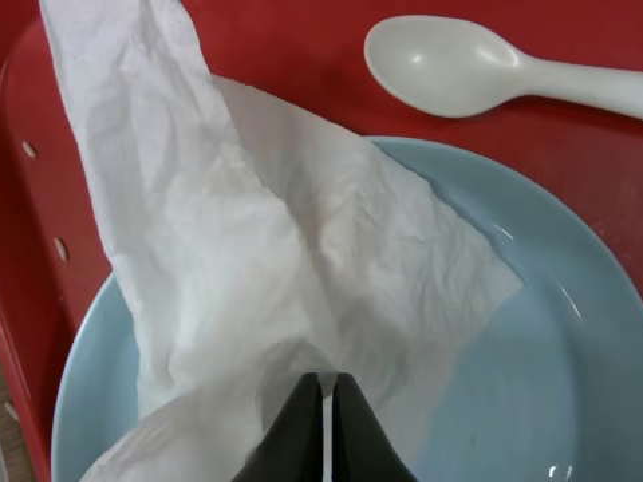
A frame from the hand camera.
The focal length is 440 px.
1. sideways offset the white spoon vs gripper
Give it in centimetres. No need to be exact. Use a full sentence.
Lining my fingers up with the white spoon takes a sideways move of 4 centimetres right.
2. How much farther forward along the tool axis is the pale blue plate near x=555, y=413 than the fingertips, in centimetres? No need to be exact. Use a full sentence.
Counting only the direction the gripper points, the pale blue plate is ahead of the jaw tips by 4 centimetres.
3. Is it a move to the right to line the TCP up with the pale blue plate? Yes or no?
Yes
